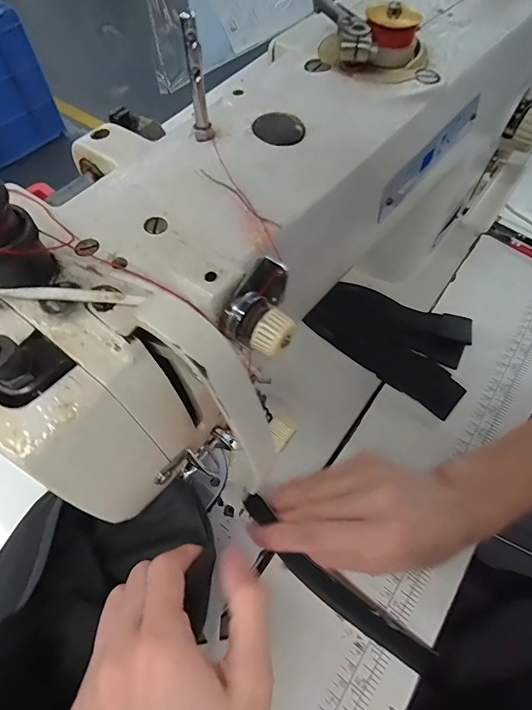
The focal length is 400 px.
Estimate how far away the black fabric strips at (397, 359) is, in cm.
36.6
